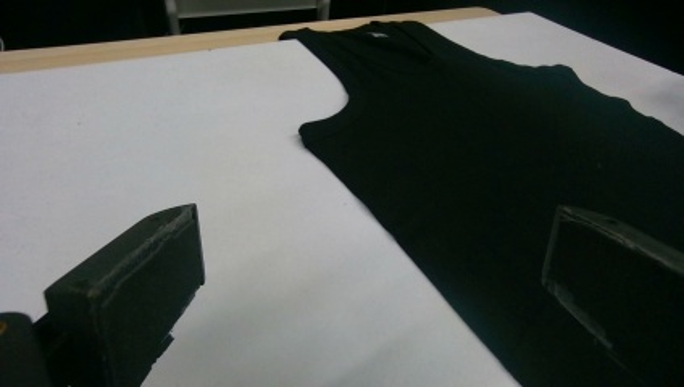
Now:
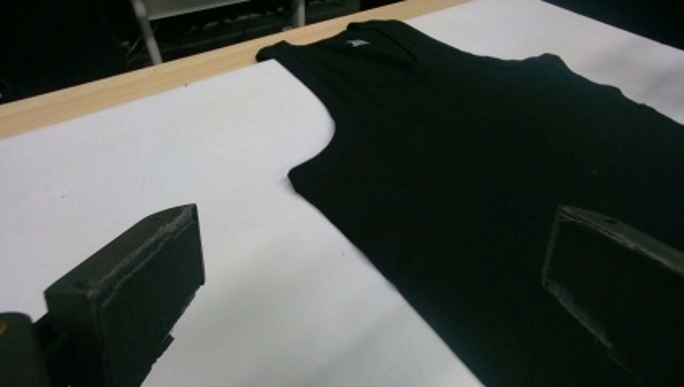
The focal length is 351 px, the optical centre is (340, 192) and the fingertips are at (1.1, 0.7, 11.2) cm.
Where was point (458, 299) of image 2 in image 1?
[456, 257]
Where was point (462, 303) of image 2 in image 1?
[459, 261]
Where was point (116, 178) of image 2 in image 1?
[133, 115]
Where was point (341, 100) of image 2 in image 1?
[357, 78]
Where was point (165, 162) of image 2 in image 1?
[182, 107]
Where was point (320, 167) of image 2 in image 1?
[331, 128]
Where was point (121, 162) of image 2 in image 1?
[139, 103]
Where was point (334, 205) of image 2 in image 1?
[341, 162]
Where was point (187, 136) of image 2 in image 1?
[206, 89]
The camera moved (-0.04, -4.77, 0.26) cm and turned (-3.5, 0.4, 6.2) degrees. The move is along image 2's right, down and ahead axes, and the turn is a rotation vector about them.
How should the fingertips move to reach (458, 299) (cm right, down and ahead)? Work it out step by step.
In image 1: (456, 257)
Lens distortion: small
With the camera's turn undone = (456, 257) rotated by (3.5, -0.4, -6.2) degrees = (457, 222)
Parallax in y = 222 - 299 = -77 px
Pixels from centre = 222 - 192 = 30 px
Depth = (focal length · move down - pixels from centre · move ahead) / parallax = (351 · (-4.77) - 30 · 0.26) / (-77) = (-1674.27 - 7.8) / (-77) = -1682.07 / (-77) = 21.8 cm
Right of the camera = (x - centre x) · depth / focal length = (458 - 340) · 21.8 / 351 = 7.3 cm
Down from the camera = (y - centre y) · depth / focal length = (299 - 192) · 21.8 / 351 = 6.6 cm
From the fingertips = (right, down, depth) - fingertips = (7.3, 6.6, 21.8) - (1.1, 0.7, 11.2) = (6.2, 5.9, 10.6) cm
Between the fingers? no
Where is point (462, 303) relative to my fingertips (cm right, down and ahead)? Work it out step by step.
In image 1: (459, 261)
Lens distortion: small
With the camera's turn undone = (459, 261) rotated by (3.5, -0.4, -6.2) degrees = (461, 226)
Parallax in y = 226 - 303 = -77 px
Pixels from centre = 226 - 192 = 34 px
Depth = (focal length · move down - pixels from centre · move ahead) / parallax = (351 · (-4.77) - 34 · 0.26) / (-77) = (-1674.27 - 8.84) / (-77) = -1683.11 / (-77) = 21.9 cm
Right of the camera = (x - centre x) · depth / focal length = (462 - 340) · 21.9 / 351 = 7.6 cm
Down from the camera = (y - centre y) · depth / focal length = (303 - 192) · 21.9 / 351 = 6.9 cm
From the fingertips = (right, down, depth) - fingertips = (7.6, 6.9, 21.9) - (1.1, 0.7, 11.2) = (6.5, 6.2, 10.7) cm
Between the fingers? no
